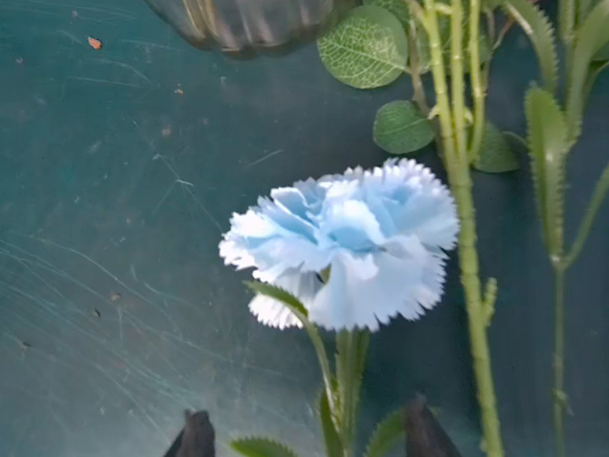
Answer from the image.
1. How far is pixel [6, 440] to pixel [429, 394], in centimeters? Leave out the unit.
16.4
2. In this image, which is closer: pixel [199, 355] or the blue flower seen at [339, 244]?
blue flower seen at [339, 244]
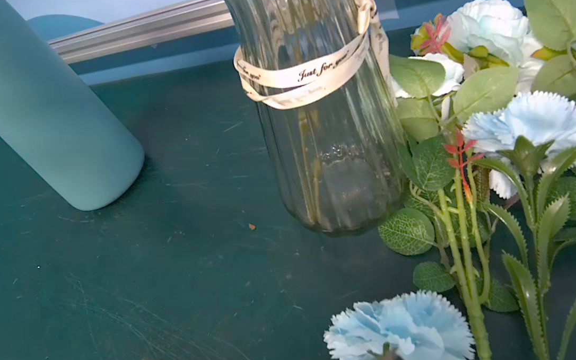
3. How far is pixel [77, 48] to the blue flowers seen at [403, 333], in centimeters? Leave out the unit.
61.3
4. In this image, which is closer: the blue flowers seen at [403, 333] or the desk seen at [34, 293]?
blue flowers
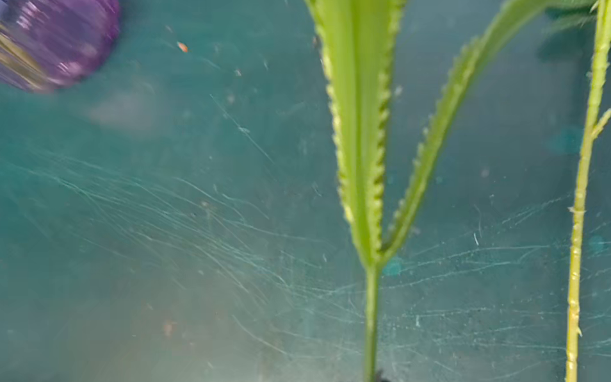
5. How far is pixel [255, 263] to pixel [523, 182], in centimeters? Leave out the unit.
16.2
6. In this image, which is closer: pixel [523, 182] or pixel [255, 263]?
pixel [523, 182]
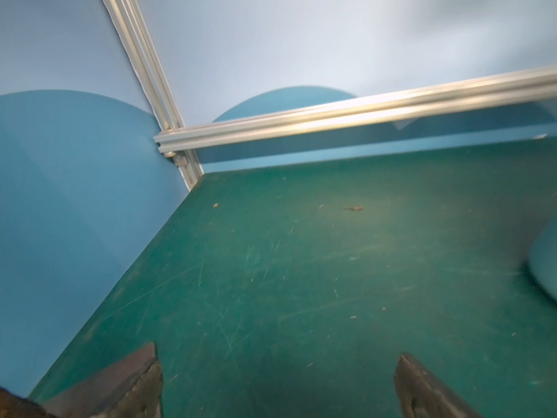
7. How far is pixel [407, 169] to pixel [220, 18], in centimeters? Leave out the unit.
35.7
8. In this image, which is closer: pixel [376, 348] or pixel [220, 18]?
pixel [376, 348]
